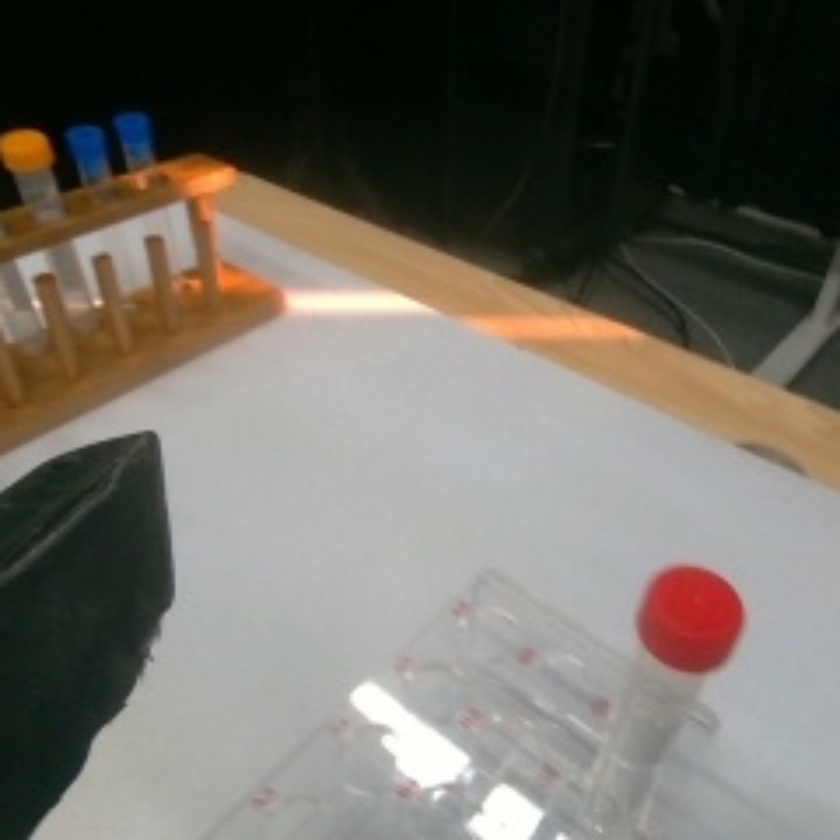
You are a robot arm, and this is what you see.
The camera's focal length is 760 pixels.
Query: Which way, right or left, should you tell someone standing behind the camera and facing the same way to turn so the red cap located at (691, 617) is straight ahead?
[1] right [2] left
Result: 1
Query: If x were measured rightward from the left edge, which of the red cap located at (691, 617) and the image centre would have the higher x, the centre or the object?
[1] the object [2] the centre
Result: 1
